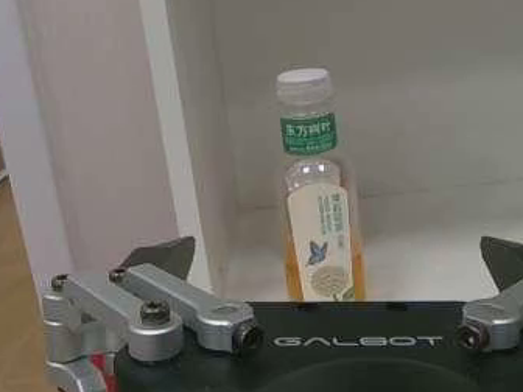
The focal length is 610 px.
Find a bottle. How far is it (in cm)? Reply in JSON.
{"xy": [324, 263], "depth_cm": 45.6}
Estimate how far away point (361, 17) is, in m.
0.676
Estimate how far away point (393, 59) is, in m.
0.689
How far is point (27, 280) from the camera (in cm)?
210.7
